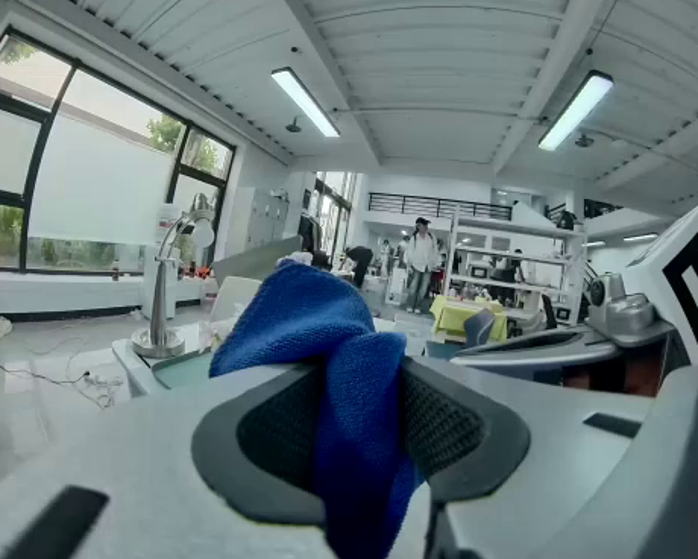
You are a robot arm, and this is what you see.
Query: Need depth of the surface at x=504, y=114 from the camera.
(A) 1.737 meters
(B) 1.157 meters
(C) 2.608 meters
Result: A
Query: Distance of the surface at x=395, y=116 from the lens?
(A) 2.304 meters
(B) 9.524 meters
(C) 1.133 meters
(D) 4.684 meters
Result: A
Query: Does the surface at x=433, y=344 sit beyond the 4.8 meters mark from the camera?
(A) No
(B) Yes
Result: A
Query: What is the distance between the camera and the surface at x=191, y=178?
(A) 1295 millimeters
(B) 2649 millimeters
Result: B
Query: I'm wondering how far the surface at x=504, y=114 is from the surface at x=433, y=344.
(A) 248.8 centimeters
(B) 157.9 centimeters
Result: A
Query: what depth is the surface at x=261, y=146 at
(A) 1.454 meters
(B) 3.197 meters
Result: B
